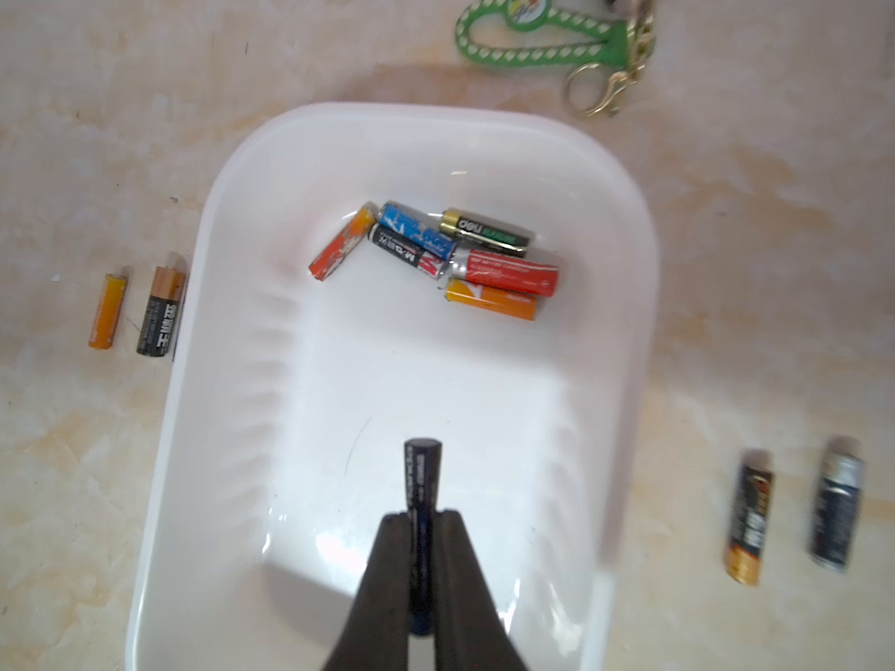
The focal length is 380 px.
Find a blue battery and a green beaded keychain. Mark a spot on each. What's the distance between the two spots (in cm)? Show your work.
Blue battery: at (397, 218), depth ≈ 19.1 cm
Green beaded keychain: at (618, 47), depth ≈ 17.7 cm
Offset across the image ≈ 12.7 cm
Depth offset = 19.1 - 17.7 = 1.4 cm
Straight-line distance = sqrt(offset across the image^2 + depth offset^2) = sqrt(12.7^2 + 1.4^2) = 12.8 cm
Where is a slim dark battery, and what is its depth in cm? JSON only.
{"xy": [156, 331], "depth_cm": 21.9}
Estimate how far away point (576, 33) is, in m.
0.186
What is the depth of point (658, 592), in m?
0.167
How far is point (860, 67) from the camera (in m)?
0.163
